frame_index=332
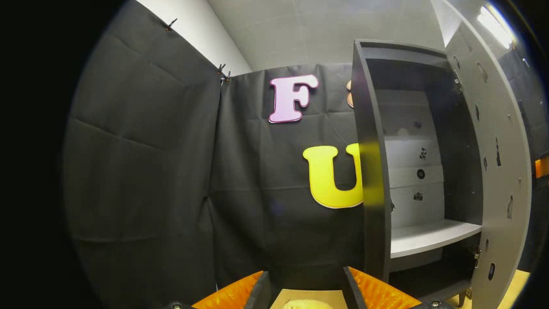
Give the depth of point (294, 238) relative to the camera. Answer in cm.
84.9 cm
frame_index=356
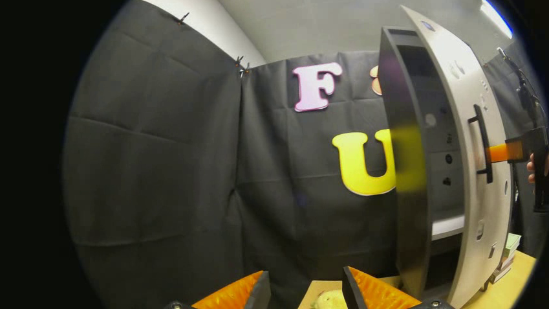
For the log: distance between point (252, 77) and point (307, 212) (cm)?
102.7 cm
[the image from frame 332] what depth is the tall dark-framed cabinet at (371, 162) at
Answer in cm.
49.2 cm
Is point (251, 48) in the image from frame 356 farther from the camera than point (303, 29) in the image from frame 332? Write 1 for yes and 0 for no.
1
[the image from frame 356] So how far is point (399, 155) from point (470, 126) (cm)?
38.0 cm
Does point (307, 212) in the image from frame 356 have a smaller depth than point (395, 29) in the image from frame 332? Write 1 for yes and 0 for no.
1
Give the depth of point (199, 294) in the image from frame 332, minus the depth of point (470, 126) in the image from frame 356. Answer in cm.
53.8 cm
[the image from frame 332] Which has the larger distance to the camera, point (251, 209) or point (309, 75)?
point (309, 75)
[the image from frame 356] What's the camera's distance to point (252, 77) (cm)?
129.7 cm
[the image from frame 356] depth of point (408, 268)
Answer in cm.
44.1 cm
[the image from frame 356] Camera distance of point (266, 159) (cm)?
104.8 cm
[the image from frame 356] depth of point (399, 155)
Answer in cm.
59.0 cm
